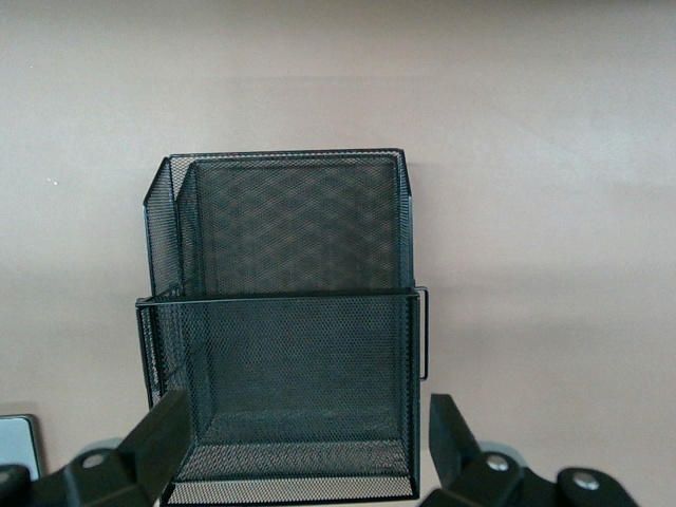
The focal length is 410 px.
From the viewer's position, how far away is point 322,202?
493 mm

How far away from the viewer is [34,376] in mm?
521

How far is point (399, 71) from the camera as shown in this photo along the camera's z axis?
47.5 centimetres

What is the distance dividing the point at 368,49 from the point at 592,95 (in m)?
0.27

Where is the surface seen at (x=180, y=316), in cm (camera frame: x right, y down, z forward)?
(-17.0, 6.4, 43.1)

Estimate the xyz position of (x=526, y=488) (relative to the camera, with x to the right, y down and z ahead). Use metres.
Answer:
(0.046, 0.058, 0.100)

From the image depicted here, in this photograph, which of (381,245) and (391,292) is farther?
(381,245)

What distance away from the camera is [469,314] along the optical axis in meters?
0.52

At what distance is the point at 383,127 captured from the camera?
0.48m

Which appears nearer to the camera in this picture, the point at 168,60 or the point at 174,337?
the point at 174,337

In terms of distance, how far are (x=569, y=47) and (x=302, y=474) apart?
22.01 inches

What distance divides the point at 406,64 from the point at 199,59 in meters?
0.24

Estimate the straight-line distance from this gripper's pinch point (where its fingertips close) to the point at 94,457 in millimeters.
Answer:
79

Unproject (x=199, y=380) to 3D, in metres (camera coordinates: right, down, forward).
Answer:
(-0.169, 0.150, 0.486)

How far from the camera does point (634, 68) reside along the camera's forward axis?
1.561 feet

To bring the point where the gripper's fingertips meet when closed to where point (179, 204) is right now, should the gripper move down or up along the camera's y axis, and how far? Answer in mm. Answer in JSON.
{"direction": "up", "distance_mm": 115}

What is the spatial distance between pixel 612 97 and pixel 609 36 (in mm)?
69

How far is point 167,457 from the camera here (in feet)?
0.42

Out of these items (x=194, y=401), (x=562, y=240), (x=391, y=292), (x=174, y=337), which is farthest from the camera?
(x=562, y=240)

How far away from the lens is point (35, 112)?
0.48 metres

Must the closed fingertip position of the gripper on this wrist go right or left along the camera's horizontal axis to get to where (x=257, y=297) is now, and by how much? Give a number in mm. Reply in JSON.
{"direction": "left", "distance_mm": 63}

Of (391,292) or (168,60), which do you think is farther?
(168,60)

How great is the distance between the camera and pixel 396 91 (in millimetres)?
478

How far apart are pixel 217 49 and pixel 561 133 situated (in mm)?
418

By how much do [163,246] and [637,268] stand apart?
1.832ft

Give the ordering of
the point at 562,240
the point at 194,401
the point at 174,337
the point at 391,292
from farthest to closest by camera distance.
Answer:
1. the point at 562,240
2. the point at 194,401
3. the point at 174,337
4. the point at 391,292

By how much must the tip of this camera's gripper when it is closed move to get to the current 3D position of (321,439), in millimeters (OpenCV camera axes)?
(-12, 164, 329)
